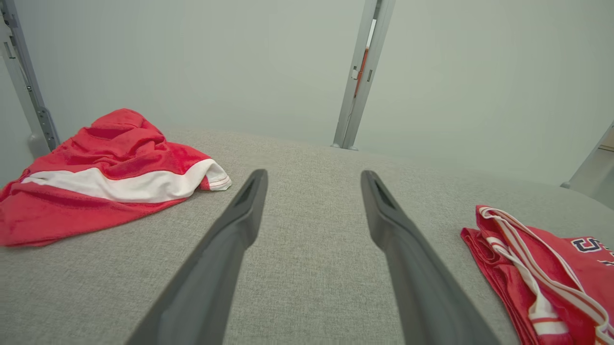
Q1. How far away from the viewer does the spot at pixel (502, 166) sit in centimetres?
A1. ~87.7cm.

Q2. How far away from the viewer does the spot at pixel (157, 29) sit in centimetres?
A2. ~64.6cm.

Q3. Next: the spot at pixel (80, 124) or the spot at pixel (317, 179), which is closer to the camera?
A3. The spot at pixel (317, 179).

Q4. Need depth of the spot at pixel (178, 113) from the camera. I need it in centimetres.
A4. ~76.6cm.

